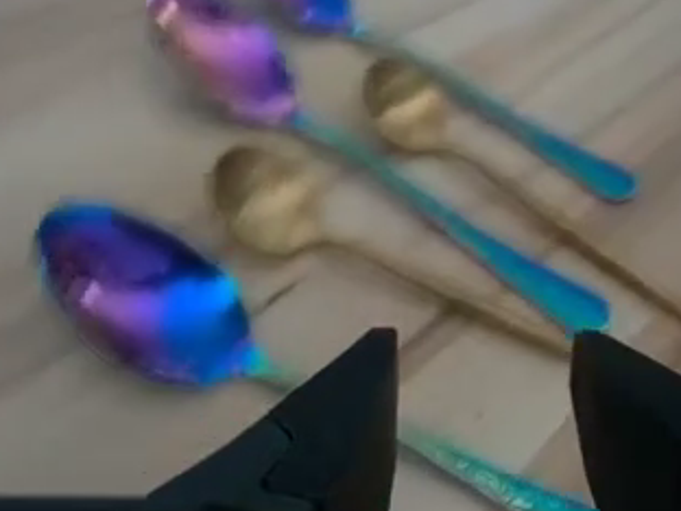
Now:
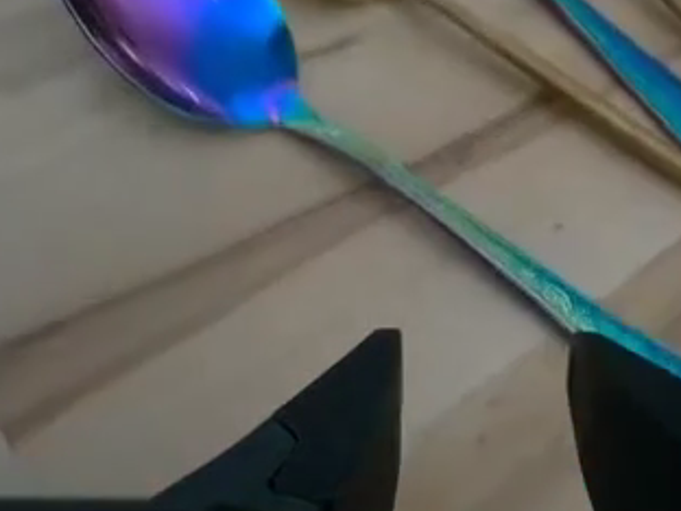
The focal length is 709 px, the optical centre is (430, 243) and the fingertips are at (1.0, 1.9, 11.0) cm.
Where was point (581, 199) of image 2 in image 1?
[493, 388]
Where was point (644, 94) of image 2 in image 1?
[528, 292]
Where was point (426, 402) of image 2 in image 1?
out of view
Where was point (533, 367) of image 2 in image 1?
out of view
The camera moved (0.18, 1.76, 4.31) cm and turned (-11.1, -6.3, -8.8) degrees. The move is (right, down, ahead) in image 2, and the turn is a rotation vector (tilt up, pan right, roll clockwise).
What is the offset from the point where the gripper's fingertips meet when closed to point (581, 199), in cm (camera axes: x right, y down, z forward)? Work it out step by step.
Match in image 1: (493, 388)
Lens distortion: small
Without the rotation = (493, 388) rotated by (11.1, 6.3, 8.8) degrees = (558, 264)
Shift in y = 264 - 199 = 65 px
Pixels from centre = 264 - 243 = 21 px
Depth = (focal length · move down - pixels from centre · move ahead) / shift = (709 · 1.76 - 21 · 4.31) / 65 = (1247.84 - 90.51) / 65 = 1157.33 / 65 = 17.8 cm
Right of the camera = (x - centre x) · depth / focal length = (581 - 430) · 17.8 / 709 = 3.8 cm
Down from the camera = (y - centre y) · depth / focal length = (199 - 243) · 17.8 / 709 = -1.1 cm
Offset = (right, down, depth) - fingertips = (3.8, -1.1, 17.8) - (1.0, 1.9, 11.0) = (2.8, -3.0, 6.8) cm
Would closing now pinch that exact spot? no
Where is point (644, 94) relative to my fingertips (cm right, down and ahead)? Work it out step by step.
Match in image 1: (528, 292)
Lens distortion: small
Without the rotation = (528, 292) rotated by (11.1, 6.3, 8.8) degrees = (611, 175)
Shift in y = 175 - 94 = 81 px
Pixels from centre = 175 - 243 = -68 px
Depth = (focal length · move down - pixels from centre · move ahead) / shift = (709 · 1.76 - (-68) · 4.31) / 81 = (1247.84 - (-293.08)) / 81 = 1540.92 / 81 = 19.0 cm
Right of the camera = (x - centre x) · depth / focal length = (644 - 430) · 19.0 / 709 = 5.7 cm
Down from the camera = (y - centre y) · depth / focal length = (94 - 243) · 19.0 / 709 = -4.0 cm
Offset = (right, down, depth) - fingertips = (5.7, -4.0, 19.0) - (1.0, 1.9, 11.0) = (4.7, -5.9, 8.0) cm
Would closing now pinch that exact spot? no
